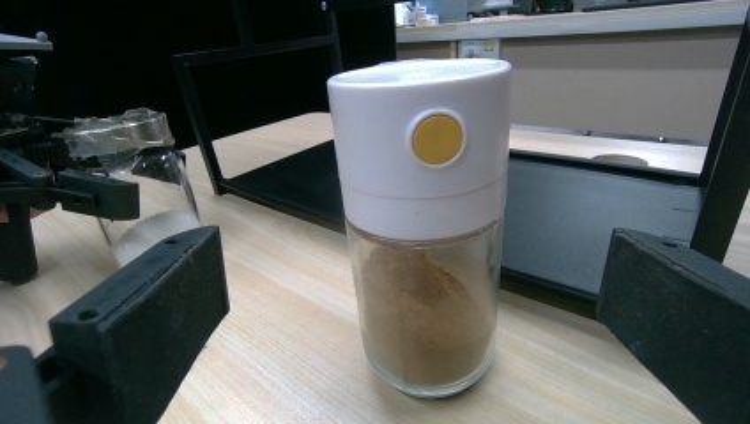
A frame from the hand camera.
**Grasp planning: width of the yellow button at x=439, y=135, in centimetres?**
1.5 cm

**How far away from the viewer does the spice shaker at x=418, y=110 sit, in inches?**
4.5 in

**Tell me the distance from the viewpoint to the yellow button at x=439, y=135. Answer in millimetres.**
117 mm

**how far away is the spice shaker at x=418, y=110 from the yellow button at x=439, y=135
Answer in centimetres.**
1.0 cm

